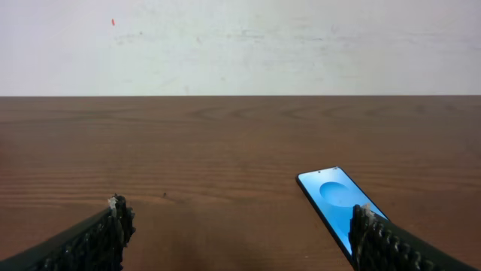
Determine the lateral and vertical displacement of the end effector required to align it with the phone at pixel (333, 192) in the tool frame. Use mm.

Right 121 mm; down 138 mm.

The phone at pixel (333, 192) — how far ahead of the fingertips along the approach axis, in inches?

7.4 in.

